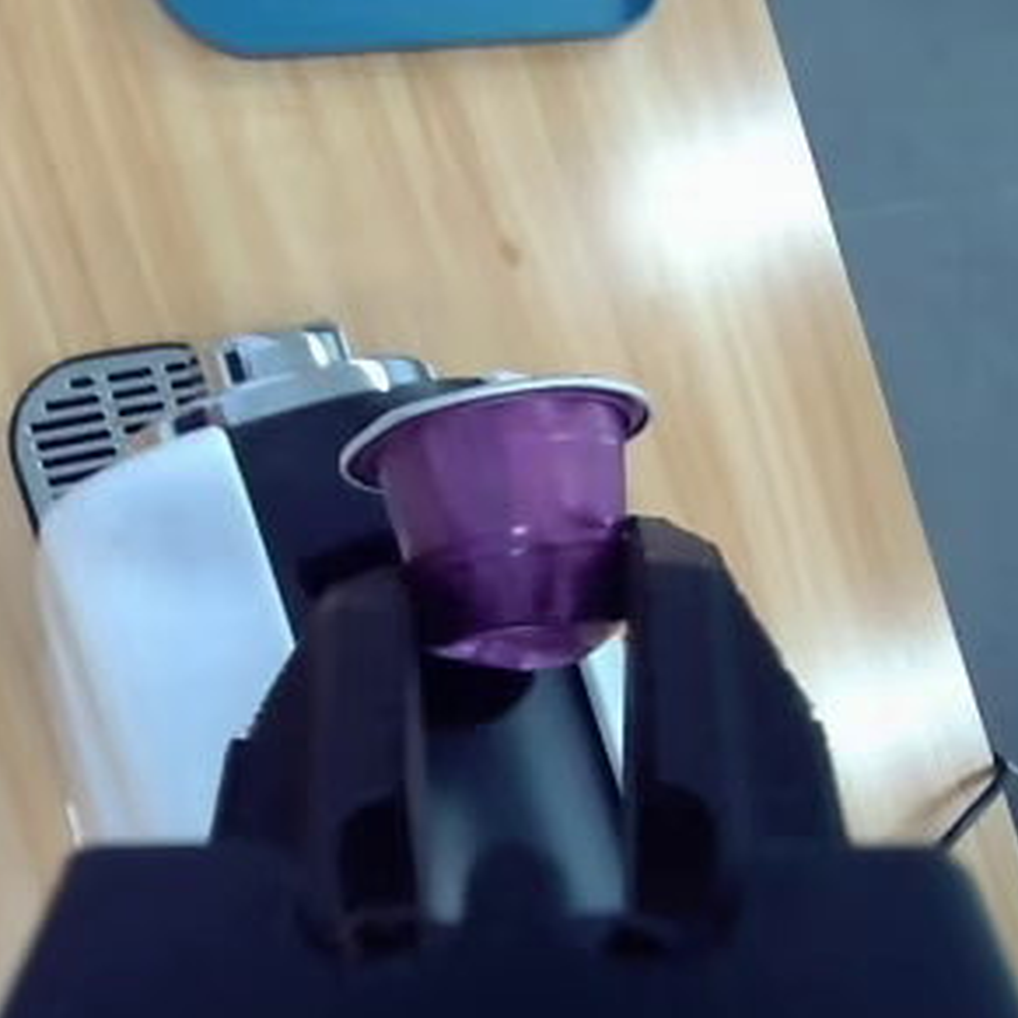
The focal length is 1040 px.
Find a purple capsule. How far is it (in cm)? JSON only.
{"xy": [495, 505], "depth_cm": 11.2}
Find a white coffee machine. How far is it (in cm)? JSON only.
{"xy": [166, 627], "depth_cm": 17.3}
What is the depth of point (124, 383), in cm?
34.6
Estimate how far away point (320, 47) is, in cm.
41.2
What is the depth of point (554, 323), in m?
0.449
